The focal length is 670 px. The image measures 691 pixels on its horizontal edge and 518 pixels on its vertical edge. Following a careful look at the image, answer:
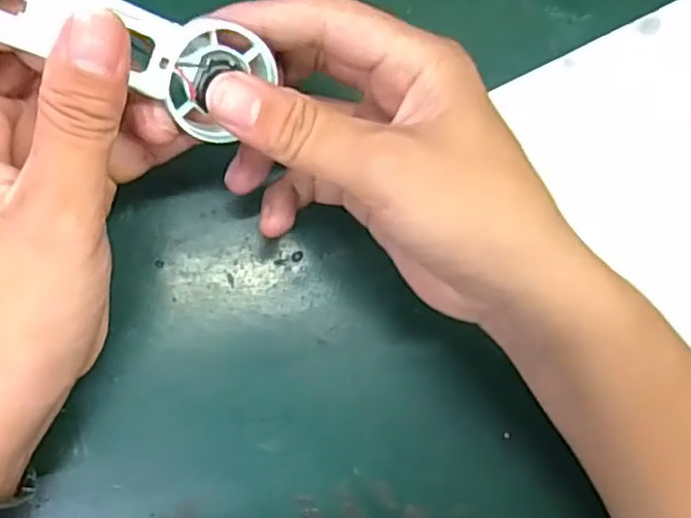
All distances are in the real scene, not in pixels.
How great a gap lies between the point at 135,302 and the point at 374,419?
0.411 ft

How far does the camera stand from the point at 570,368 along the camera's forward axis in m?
0.244

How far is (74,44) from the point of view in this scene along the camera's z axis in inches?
7.78

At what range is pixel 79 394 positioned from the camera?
0.305 metres

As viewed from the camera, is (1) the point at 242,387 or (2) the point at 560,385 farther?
(1) the point at 242,387

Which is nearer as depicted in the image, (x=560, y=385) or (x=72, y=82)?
(x=72, y=82)

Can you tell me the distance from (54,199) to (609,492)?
24.9cm

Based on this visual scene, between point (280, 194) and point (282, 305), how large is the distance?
0.234ft

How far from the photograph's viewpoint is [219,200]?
1.060 ft

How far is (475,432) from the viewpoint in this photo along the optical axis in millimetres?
327

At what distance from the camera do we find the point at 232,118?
22.5 centimetres

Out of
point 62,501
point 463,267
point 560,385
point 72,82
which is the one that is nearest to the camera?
point 72,82

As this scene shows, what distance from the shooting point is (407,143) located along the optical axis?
22.2 cm

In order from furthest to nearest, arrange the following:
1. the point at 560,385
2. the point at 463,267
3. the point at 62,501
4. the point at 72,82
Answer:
the point at 62,501
the point at 560,385
the point at 463,267
the point at 72,82

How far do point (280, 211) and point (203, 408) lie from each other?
0.359 feet

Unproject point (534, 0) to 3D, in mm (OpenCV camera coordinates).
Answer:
(97, -132, 357)

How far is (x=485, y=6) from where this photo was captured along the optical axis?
35.4 centimetres

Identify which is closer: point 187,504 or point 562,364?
point 562,364

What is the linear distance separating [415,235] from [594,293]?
2.61 inches

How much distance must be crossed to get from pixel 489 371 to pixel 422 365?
3.3 centimetres

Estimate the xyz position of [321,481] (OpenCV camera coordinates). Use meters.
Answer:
(-0.012, 0.108, 0.317)

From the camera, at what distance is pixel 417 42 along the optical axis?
0.242 metres

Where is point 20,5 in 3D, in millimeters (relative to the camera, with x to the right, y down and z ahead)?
(-91, -71, 198)
